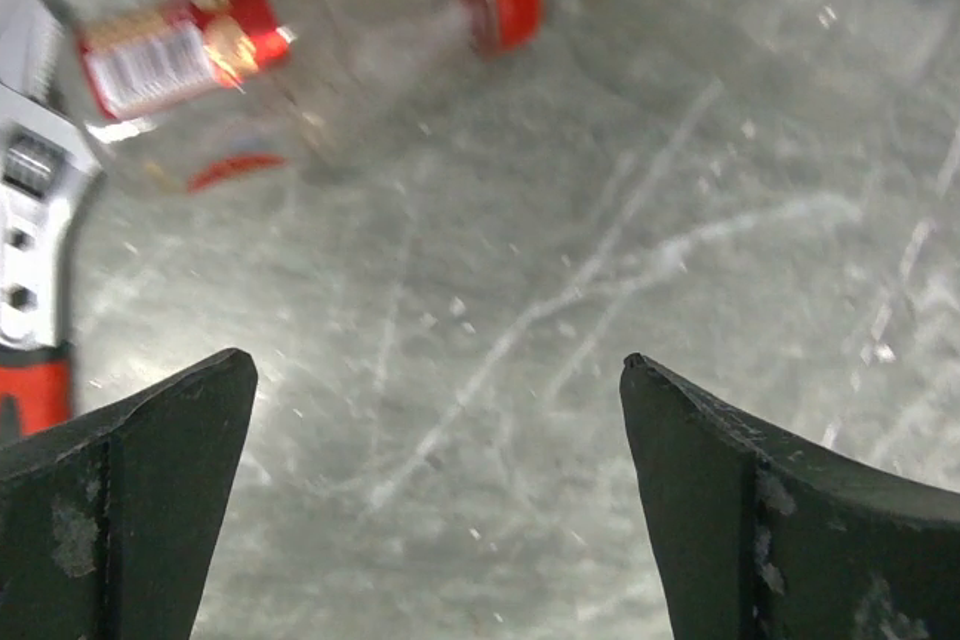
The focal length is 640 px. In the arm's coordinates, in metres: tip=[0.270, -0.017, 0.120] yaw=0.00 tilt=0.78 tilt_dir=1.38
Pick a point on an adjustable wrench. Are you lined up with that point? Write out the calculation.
Adjustable wrench: pixel (14, 196)
Spot straight below the gripper: (397, 297)
Offset right in the picture: about -0.133 m
Offset up in the picture: about 0.039 m
Picture right, in the arm's axes = (cos(yaw), sin(yaw)) = (cos(0.00), sin(0.00)) = (1.000, 0.000)
Picture up, in the arm's axes = (-sin(yaw), cos(yaw)) = (0.000, 1.000)
Move = offset right * picture right + offset up * picture up = -0.133 * (1.000, 0.000) + 0.039 * (0.000, 1.000) = (-0.133, 0.039) m
Target = tip + move = (0.270, -0.017) + (-0.133, 0.039) = (0.137, 0.022) m
Distance to move = sqrt((-0.133)^2 + 0.039^2) = 0.139 m
Lined up (within 0.02 m)? 0.139 >= 0.02, so no
